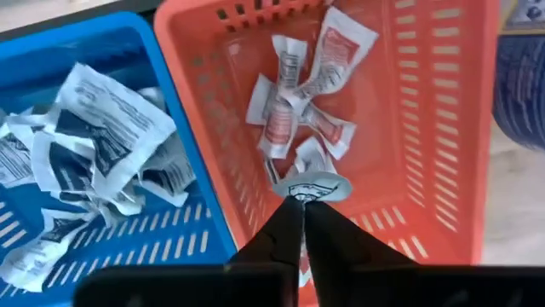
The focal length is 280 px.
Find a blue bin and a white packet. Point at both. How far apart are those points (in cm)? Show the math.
Blue bin: at (171, 235), depth ≈ 15.2 cm
White packet: at (347, 39), depth ≈ 13.8 cm
Difference in the image plane ≈ 13.8 cm
Depth difference = 15.2 - 13.8 = 1.4 cm
Total distance = √(difference in the image plane² + depth difference²) = √(13.8² + 1.4²) = 13.9 cm
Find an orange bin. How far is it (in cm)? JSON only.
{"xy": [415, 95], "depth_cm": 14.3}
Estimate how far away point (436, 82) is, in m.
0.125
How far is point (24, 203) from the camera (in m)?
0.165
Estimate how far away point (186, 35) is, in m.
0.098
